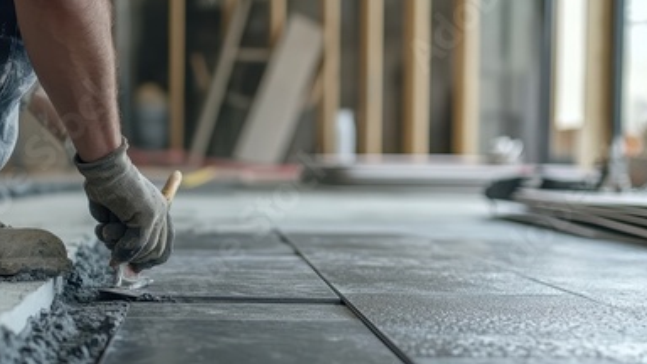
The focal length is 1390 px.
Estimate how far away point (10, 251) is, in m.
1.958
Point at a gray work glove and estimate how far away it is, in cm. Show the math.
Position in the image: (128, 211)
Opposite edges: (101, 159), (155, 265)
Apparent size = √((155 − 101)² + (265 − 159)²) = 119 px
Actual size ≈ 16.7 cm
Distance = focal length × actual size ÷ apparent size = 1390 × 16.7 ÷ 119 = 195.1 cm
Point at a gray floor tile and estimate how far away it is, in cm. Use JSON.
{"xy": [246, 347], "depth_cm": 168.2}
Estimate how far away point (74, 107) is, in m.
1.818
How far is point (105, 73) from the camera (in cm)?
181.3
